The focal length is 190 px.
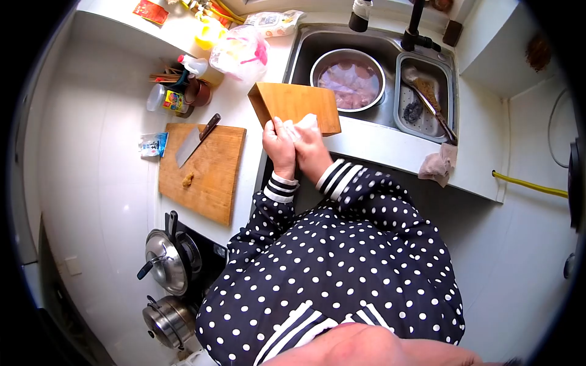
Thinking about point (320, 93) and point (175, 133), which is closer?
point (320, 93)

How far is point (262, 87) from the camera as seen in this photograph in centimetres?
34.6

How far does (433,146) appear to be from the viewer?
0.473m

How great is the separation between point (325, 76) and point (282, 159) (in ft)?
1.841

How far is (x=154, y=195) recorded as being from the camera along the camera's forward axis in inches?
30.94

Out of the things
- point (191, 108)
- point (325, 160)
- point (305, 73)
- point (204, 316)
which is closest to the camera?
point (204, 316)

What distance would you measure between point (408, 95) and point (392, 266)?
63.4cm

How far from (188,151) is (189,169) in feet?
0.248

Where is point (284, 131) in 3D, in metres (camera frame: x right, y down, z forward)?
(-0.025, -0.109, 0.359)

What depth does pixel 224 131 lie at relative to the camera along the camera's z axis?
23.83 inches

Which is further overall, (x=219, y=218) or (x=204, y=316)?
(x=219, y=218)

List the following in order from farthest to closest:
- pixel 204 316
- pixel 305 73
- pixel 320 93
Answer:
pixel 305 73 → pixel 320 93 → pixel 204 316

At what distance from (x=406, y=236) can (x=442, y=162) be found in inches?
11.75

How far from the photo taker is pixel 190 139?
0.658 metres

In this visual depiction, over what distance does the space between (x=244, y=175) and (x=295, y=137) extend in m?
0.345

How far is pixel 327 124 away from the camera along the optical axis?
0.437 meters

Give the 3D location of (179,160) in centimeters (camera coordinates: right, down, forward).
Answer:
(-50.4, -11.4, 68.9)

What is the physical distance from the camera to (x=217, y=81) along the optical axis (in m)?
0.623

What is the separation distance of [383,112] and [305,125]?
51.7cm

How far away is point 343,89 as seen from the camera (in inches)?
27.06

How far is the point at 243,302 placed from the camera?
0.197 m

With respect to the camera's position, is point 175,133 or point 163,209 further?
point 163,209

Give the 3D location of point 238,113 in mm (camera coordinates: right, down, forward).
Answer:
(-215, -272, 635)
